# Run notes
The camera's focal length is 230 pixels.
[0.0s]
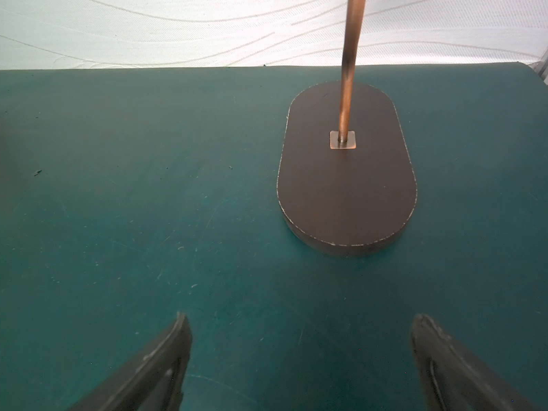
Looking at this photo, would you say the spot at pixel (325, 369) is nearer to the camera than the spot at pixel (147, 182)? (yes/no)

Yes.

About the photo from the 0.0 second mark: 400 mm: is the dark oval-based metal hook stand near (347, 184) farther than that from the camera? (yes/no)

No.

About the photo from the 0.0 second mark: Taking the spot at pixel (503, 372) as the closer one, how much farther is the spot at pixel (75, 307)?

Around 69 mm.

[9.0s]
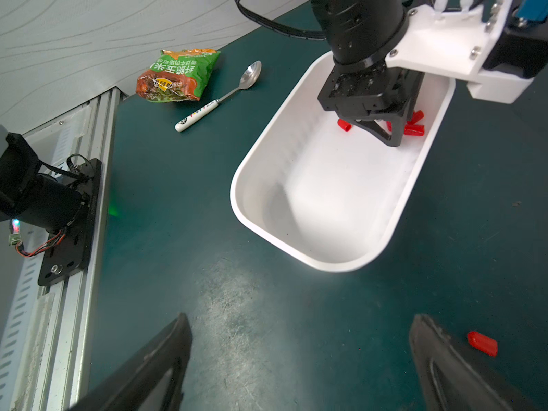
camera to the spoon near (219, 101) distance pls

Around 430 mm.

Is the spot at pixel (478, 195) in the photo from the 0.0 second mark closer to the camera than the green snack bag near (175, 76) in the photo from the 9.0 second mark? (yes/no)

Yes.

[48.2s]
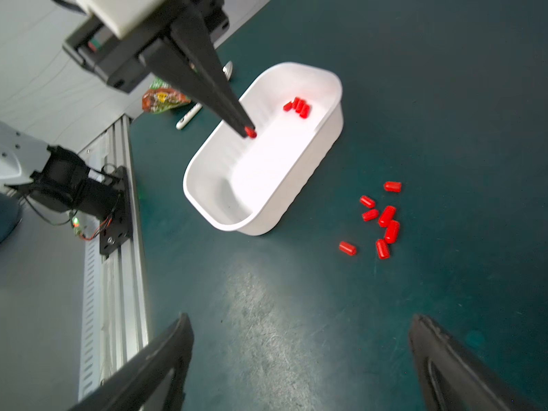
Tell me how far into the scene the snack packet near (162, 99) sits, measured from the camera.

Around 570 mm.

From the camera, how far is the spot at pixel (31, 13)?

Around 529 mm.

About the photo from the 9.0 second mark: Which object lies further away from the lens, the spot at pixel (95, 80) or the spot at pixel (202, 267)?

The spot at pixel (95, 80).

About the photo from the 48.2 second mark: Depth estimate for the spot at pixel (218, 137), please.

Around 387 mm.

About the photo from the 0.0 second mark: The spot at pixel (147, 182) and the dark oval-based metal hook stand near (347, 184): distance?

Around 217 mm.

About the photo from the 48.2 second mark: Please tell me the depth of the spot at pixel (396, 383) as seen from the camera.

Around 209 mm.

